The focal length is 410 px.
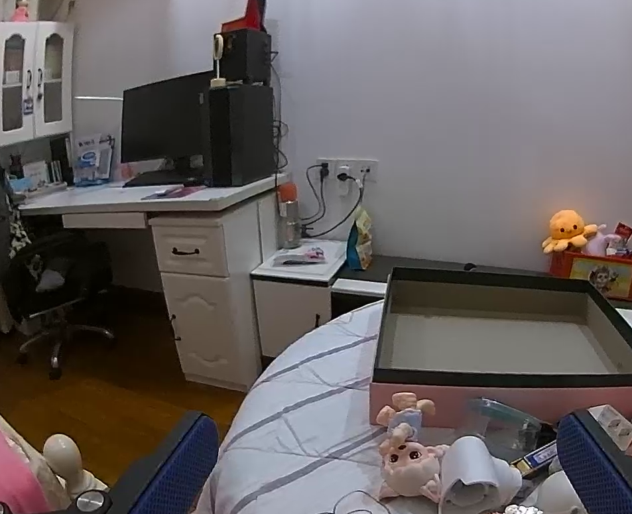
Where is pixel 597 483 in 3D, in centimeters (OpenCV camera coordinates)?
(6.2, 5.1, 6.5)

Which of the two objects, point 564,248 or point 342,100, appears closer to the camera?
point 564,248

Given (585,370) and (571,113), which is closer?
(585,370)

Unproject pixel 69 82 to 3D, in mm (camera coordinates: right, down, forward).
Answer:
(-1521, -1064, 1983)

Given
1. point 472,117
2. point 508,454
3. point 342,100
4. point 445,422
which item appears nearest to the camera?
point 508,454

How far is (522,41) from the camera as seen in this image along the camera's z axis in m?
1.231

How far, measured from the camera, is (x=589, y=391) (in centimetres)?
27.9

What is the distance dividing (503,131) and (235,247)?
105.2 cm

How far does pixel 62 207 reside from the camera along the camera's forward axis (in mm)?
1509

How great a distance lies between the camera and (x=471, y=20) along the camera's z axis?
1.273 metres

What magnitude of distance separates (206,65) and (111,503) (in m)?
1.928

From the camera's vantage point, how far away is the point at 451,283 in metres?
0.513

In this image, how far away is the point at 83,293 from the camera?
5.516 ft

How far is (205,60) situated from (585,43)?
158.7cm

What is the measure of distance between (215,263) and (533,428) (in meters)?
1.163

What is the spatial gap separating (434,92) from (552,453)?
1.419 m

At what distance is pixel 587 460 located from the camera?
2.84 inches

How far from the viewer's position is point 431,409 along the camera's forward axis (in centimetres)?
29.5

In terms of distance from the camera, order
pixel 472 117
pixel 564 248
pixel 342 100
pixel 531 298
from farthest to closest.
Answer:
pixel 342 100 > pixel 472 117 > pixel 564 248 > pixel 531 298

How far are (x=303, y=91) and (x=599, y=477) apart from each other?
1.680m

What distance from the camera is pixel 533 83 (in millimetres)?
1266

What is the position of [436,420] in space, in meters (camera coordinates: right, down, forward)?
(0.100, 0.139, 0.317)

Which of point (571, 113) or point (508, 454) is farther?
point (571, 113)
